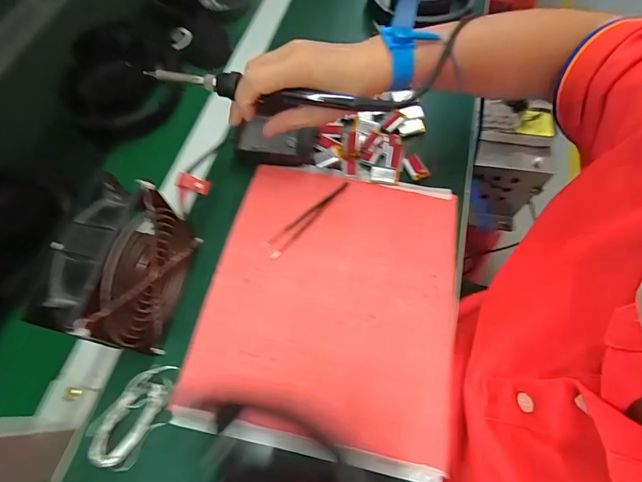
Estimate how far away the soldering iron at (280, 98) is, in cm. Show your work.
Edge pixels: (143, 74), (411, 105)
True size parallel to the image plane ≈ 23.1 cm
Size in pixels = sqrt((411 - 143)^2 + (105 - 74)^2) = 270 px
Focal length ≈ 360 px
Depth = focal length * true size / size in pixels = 360 * 23.1 / 270 = 30.8 cm
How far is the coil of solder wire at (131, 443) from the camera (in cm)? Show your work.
Edge pixels: (176, 366), (94, 466)
True size parallel to the image plane ≈ 11.2 cm
Size in pixels = sqrt((176 - 94)^2 + (466 - 366)^2) = 129 px
Depth = focal length * true size / size in pixels = 360 * 11.2 / 129 = 31.3 cm
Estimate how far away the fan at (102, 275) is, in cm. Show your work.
Edge pixels: (149, 181), (93, 340)
True size parallel to the image plane ≈ 14.2 cm
Size in pixels = sqrt((149 - 93)^2 + (340 - 181)^2) = 169 px
Depth = focal length * true size / size in pixels = 360 * 14.2 / 169 = 30.2 cm
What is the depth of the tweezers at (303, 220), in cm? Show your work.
Edge pixels: (270, 258), (346, 182)
True size parallel to the image plane ≈ 11.5 cm
Size in pixels = sqrt((346 - 270)^2 + (258 - 182)^2) = 107 px
Depth = focal length * true size / size in pixels = 360 * 11.5 / 107 = 38.7 cm
